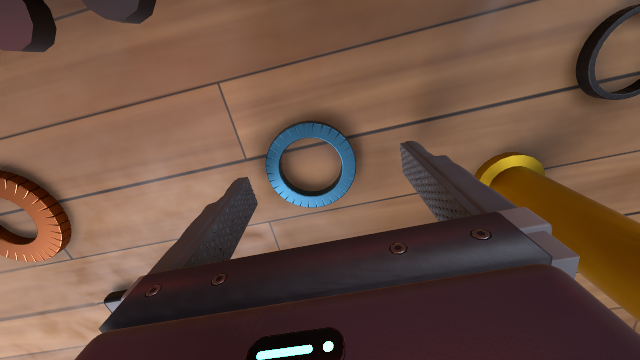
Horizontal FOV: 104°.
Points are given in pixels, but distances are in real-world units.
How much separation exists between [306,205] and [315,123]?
68 millimetres

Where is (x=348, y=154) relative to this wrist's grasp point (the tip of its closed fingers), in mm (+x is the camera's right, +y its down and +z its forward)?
(18, -16, 4)

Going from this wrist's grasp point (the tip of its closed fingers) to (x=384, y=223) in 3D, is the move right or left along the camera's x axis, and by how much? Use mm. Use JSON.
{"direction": "right", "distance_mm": 54}

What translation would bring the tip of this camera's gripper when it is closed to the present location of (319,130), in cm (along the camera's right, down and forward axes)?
(-0.4, -3.2, -0.3)

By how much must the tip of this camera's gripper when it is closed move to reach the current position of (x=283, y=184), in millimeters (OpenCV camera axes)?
(-33, 7, 15)

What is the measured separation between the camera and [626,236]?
11.6 centimetres

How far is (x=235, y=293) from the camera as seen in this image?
6.5cm

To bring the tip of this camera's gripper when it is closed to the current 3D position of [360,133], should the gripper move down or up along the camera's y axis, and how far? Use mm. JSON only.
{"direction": "up", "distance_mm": 32}

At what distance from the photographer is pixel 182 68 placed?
17.7cm

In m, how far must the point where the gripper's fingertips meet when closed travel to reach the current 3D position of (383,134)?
0.055

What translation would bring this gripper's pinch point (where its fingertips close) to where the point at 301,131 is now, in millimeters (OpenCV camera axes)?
(-17, -32, -2)

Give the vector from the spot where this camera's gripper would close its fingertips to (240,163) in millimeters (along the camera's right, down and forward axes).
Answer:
(-68, -10, 20)

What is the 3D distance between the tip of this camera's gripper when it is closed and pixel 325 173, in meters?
0.022

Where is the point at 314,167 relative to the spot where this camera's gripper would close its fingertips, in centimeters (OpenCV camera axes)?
(-0.8, -0.7, 2.0)

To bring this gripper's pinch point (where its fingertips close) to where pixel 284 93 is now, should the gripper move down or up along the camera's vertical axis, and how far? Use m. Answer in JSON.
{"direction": "up", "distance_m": 0.059}

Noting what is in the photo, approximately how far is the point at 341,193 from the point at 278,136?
0.218 feet

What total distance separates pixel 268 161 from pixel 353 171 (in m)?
0.066

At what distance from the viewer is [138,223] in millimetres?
231

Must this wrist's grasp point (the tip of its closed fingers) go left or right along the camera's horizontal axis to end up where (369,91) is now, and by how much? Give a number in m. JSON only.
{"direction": "right", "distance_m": 0.032}

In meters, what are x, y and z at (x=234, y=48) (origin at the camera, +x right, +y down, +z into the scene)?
(-0.058, -0.089, 0.171)
